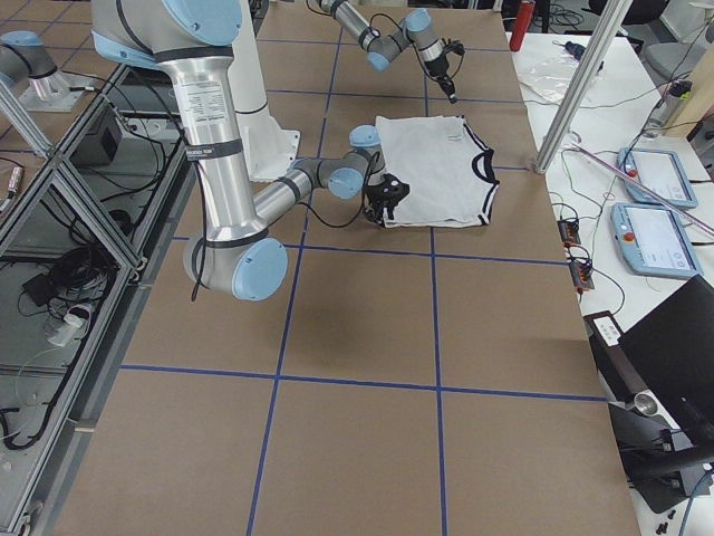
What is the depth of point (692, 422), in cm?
88.7
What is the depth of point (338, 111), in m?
1.645
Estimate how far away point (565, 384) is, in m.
1.013
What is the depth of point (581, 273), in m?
1.281
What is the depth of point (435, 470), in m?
0.905
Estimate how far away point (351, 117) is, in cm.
161.9
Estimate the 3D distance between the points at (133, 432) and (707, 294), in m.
1.231
